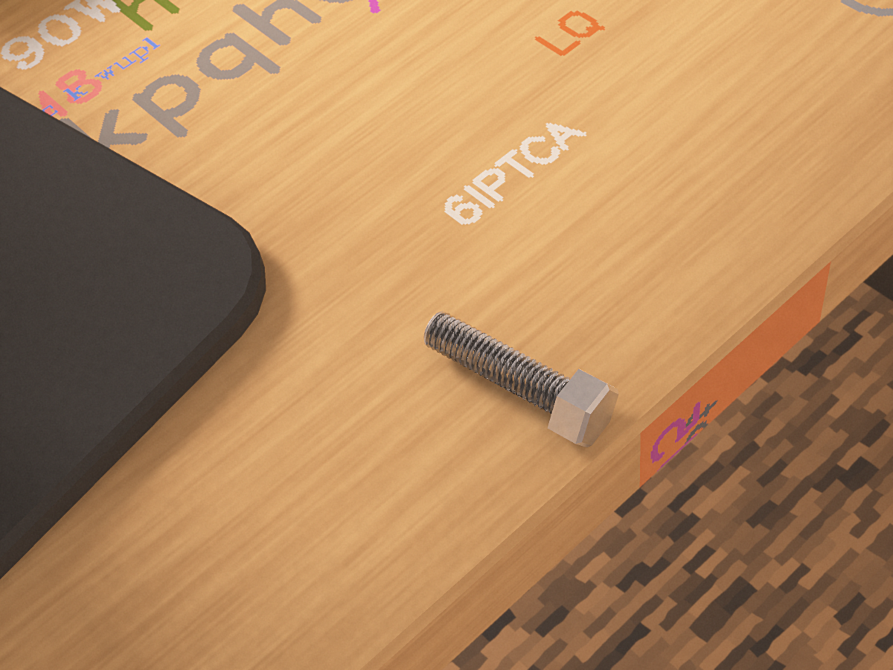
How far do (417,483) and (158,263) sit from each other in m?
0.094

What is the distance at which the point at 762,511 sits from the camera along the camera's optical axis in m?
1.329

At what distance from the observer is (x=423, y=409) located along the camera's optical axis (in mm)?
336

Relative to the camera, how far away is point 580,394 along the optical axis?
0.315 m

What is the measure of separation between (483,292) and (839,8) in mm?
144

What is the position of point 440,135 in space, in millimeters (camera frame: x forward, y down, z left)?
(390, -56, 2)

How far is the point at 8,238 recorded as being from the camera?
0.371 meters

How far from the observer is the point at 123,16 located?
1.431 feet

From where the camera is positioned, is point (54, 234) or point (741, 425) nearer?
point (54, 234)

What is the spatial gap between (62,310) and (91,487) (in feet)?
0.167

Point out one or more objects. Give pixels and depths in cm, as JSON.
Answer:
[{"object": "bolt", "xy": [527, 379], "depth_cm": 32.4}]

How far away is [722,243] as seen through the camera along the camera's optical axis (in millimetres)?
357

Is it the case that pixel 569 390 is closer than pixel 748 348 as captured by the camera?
Yes

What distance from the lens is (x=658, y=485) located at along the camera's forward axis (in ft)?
4.457

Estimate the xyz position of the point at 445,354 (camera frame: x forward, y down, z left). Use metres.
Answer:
(0.338, 0.005, 0.000)

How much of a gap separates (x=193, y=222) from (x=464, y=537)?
11.7 centimetres

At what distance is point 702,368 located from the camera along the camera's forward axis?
0.335 m

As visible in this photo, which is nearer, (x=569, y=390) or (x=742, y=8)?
(x=569, y=390)
